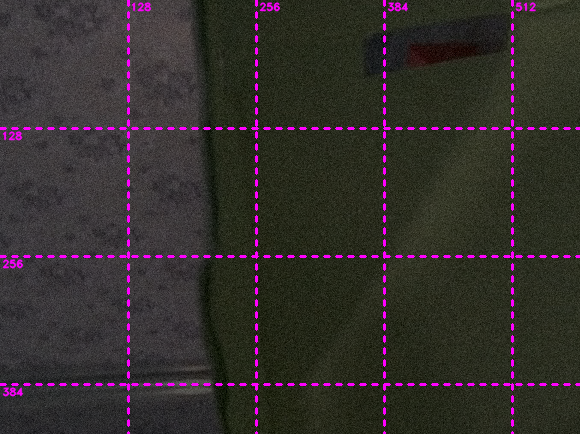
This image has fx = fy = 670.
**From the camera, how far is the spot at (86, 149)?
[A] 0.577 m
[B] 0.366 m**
[A] 0.577 m

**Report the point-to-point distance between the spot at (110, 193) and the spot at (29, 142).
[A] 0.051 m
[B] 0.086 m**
[B] 0.086 m

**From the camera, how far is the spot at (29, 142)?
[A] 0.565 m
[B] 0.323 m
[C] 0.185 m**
[A] 0.565 m

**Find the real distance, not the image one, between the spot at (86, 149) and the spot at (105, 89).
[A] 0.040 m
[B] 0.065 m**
[B] 0.065 m

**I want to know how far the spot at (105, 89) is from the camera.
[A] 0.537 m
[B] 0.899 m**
[A] 0.537 m

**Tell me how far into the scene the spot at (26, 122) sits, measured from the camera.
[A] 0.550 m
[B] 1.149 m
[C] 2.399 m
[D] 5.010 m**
[A] 0.550 m

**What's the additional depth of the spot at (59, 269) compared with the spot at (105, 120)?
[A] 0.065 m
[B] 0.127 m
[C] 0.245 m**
[B] 0.127 m

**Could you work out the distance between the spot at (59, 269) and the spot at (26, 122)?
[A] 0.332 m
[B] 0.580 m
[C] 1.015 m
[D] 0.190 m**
[D] 0.190 m

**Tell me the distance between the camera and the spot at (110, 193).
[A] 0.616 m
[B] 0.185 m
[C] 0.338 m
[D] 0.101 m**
[A] 0.616 m

